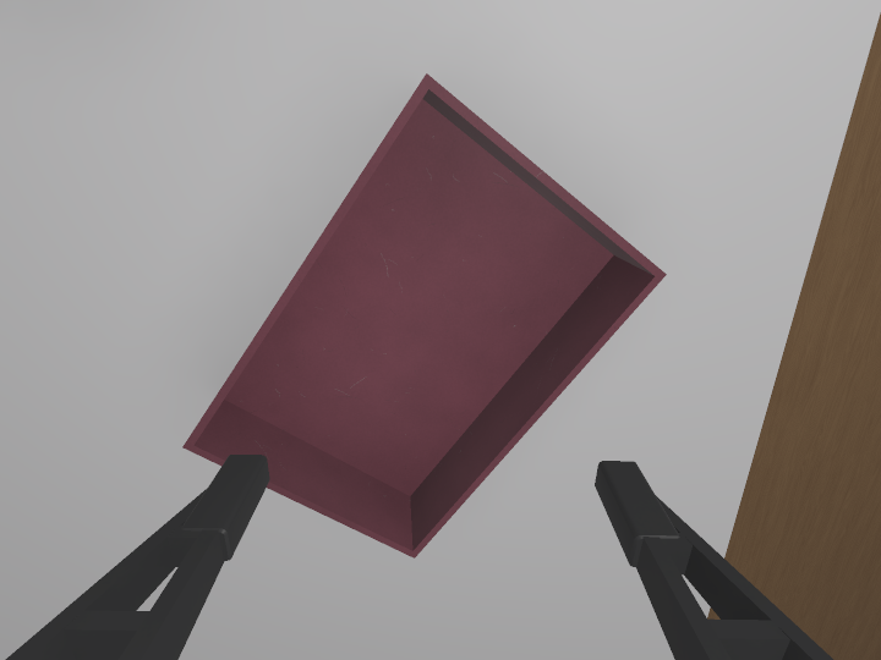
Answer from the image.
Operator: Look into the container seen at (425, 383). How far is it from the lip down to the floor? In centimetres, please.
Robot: 3
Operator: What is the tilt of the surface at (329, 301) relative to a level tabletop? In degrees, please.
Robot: 0
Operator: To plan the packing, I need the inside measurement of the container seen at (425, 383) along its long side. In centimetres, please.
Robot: 14
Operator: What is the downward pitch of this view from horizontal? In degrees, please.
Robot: 68
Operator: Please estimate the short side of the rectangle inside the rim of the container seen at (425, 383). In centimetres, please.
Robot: 9
